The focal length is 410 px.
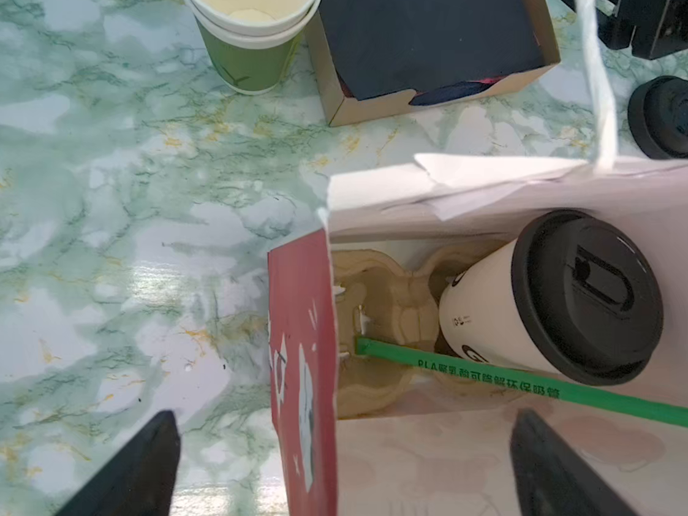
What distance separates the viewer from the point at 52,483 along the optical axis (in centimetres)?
29.7

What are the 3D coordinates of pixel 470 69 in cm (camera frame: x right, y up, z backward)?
(10.8, 15.1, -33.6)

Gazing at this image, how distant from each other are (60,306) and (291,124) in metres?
0.218

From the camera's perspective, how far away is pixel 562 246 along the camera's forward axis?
217mm

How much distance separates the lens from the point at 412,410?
32.0cm

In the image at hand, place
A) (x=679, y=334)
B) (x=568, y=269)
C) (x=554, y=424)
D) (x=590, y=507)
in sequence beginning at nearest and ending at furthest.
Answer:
(x=590, y=507), (x=568, y=269), (x=679, y=334), (x=554, y=424)

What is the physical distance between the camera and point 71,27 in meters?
0.305

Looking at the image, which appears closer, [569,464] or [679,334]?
[569,464]

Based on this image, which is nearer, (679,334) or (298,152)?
(679,334)

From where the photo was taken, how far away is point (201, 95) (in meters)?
0.328

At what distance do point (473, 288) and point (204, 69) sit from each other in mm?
268

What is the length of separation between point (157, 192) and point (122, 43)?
12.1 centimetres

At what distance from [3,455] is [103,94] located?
0.813 feet

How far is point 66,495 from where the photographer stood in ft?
0.980

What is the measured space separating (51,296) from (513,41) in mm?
422

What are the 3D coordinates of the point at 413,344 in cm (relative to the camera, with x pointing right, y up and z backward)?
(5.3, -5.8, -32.5)

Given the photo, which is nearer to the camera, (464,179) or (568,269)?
(464,179)

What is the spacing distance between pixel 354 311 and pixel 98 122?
246mm

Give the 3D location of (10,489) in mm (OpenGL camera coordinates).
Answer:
(-221, -141, -291)

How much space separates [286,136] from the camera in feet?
1.132

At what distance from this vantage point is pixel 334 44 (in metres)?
0.310

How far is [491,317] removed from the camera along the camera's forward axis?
25.4cm

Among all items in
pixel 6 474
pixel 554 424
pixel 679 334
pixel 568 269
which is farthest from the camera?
pixel 6 474
